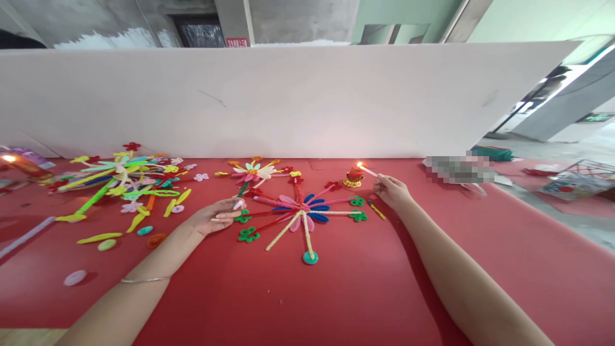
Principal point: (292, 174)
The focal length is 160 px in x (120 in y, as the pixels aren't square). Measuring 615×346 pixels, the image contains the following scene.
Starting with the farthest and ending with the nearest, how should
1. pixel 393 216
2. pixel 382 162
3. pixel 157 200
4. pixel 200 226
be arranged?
1. pixel 382 162
2. pixel 157 200
3. pixel 393 216
4. pixel 200 226

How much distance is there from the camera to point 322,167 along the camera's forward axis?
1.830 feet

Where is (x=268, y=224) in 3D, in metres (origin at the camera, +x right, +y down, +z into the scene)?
(-0.054, 0.147, 0.347)

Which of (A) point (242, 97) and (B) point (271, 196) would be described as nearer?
(B) point (271, 196)

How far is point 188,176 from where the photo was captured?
519 millimetres

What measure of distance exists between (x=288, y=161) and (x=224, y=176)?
0.763 ft

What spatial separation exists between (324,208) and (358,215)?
8.2 cm

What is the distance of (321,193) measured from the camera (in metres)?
0.436

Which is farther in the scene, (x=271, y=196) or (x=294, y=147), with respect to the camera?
(x=294, y=147)

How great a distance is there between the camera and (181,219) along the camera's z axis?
376mm

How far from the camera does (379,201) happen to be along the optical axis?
41.2cm

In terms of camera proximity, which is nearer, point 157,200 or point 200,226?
point 200,226

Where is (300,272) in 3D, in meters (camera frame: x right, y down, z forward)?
(0.013, 0.219, 0.265)

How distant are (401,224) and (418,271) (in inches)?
4.48

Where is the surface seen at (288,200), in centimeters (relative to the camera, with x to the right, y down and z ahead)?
(-1.0, 8.9, 40.5)

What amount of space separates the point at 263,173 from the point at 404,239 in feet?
1.366

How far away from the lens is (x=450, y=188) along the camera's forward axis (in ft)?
1.499

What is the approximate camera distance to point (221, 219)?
0.294 metres

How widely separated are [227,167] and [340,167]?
405 mm

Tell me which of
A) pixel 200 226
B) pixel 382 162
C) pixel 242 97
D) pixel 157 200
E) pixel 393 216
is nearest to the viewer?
pixel 200 226

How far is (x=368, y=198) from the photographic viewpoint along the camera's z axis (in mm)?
423

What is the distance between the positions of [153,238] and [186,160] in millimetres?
419

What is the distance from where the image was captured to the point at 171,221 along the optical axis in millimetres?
373
